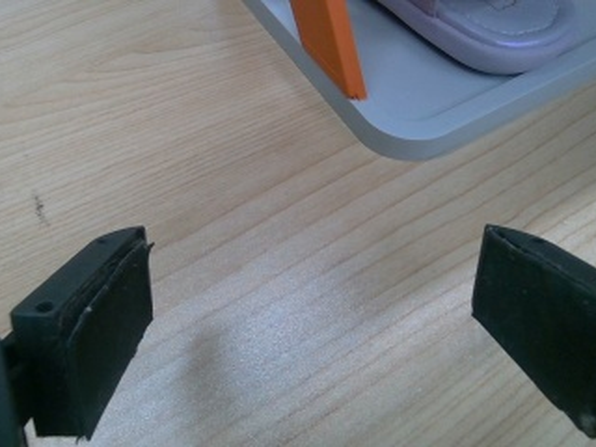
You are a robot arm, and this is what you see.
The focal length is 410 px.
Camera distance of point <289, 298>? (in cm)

13.2

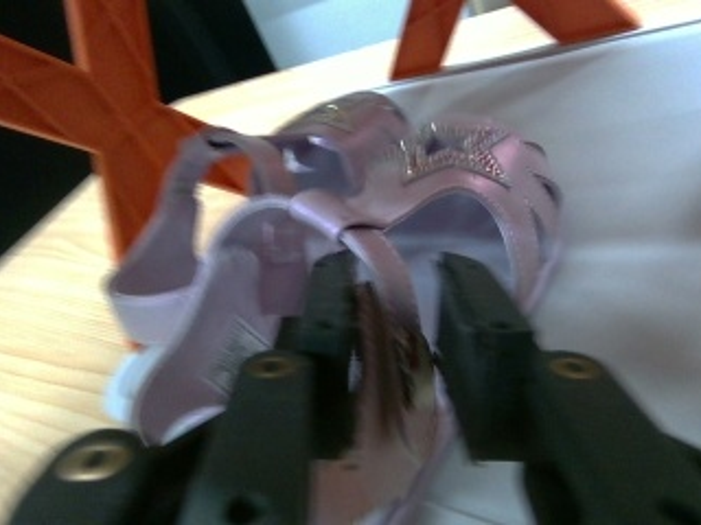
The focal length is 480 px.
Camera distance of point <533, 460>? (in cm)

7.0

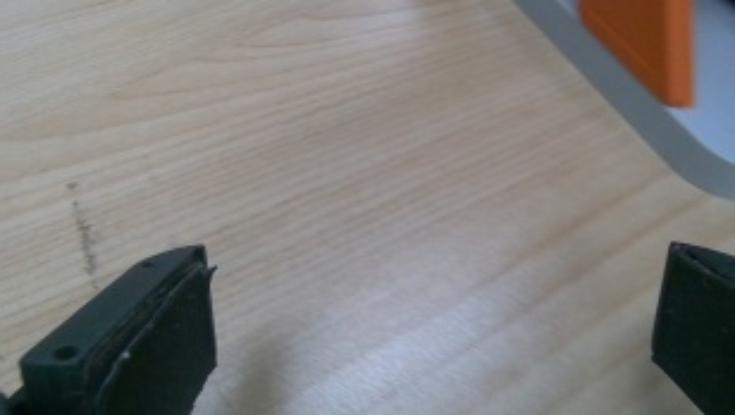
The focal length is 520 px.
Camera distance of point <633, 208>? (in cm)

12.8

